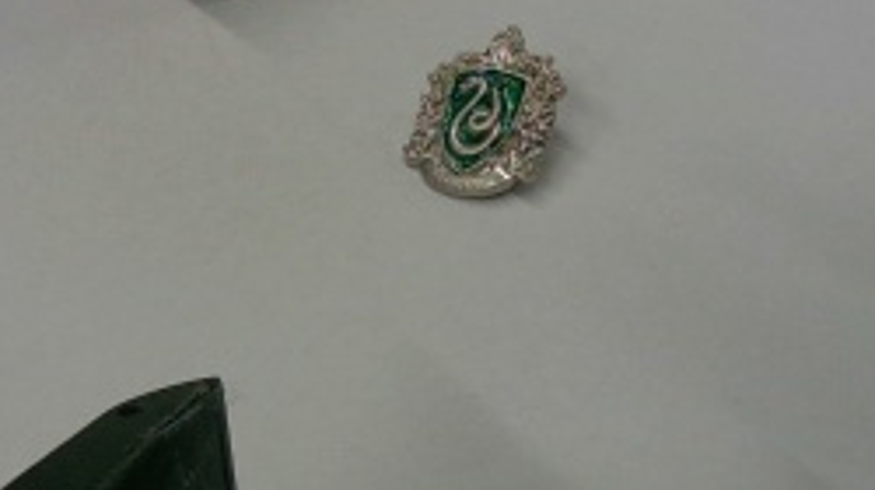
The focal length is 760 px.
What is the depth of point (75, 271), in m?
0.165
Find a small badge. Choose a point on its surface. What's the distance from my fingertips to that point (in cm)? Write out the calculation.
Where the fingertips would meet: pixel (590, 393), depth ≈ 11.2 cm
Small badge: pixel (488, 110), depth ≈ 16.2 cm
Ahead = object depth - fingertip depth = 16.2 - 11.2 = 5.0 cm
Right of the fingertips ≈ -1.8 cm
Down from the fingertips ≈ -5.7 cm
Straight-line distance = √(ahead² + right² + down²) = √(5.0² + (-1.8)² + (-5.7)²) = 7.8 cm
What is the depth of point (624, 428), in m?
0.131
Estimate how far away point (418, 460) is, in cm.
13.2
